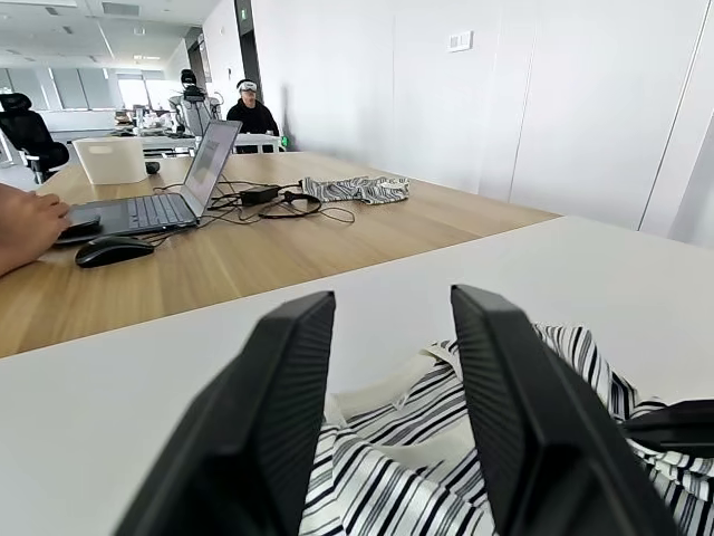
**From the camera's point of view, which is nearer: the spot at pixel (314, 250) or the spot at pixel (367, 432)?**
The spot at pixel (367, 432) is closest.

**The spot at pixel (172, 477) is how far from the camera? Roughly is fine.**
The camera is 5cm from the spot at pixel (172, 477).

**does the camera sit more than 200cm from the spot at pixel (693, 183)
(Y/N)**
N.

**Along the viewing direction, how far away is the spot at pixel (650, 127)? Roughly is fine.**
Close to 99cm.

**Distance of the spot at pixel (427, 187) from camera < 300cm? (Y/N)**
Y.

